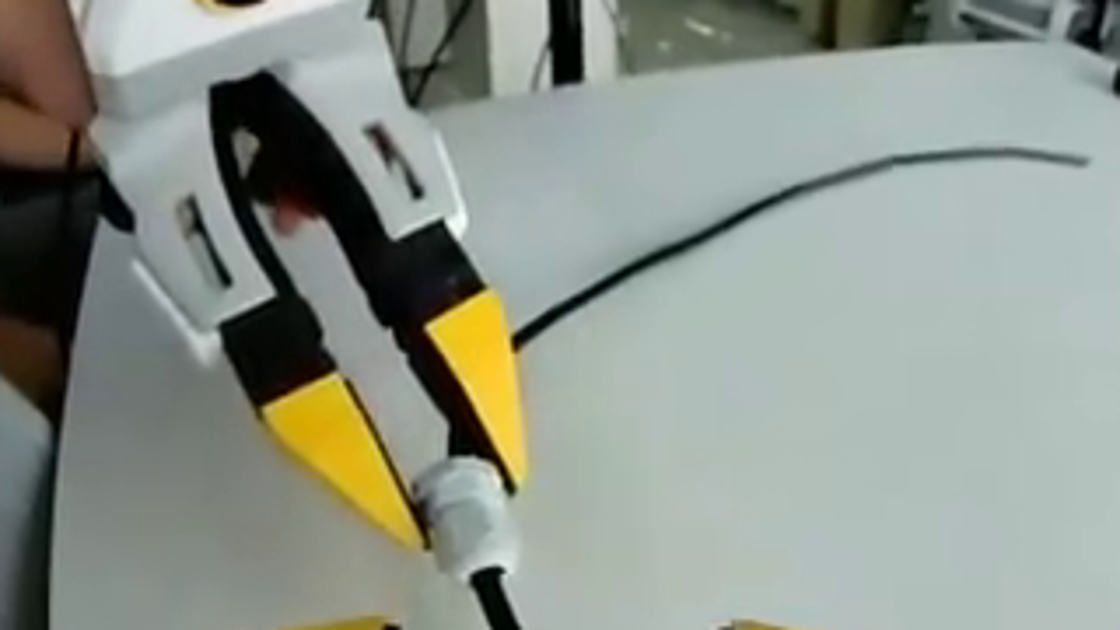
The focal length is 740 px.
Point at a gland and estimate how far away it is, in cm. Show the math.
Pixel: (467, 526)
Opposite edges: (429, 533), (512, 504)
Size in the image = sqrt((512 - 429)**2 + (533 - 504)**2) = 88 px
Actual size ~ 2.1 cm
Depth = focal length * actual size / size in the image = 740 * 2.1 / 88 = 17.7 cm
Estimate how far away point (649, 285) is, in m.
0.346
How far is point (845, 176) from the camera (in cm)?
44.4
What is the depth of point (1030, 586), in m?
0.187
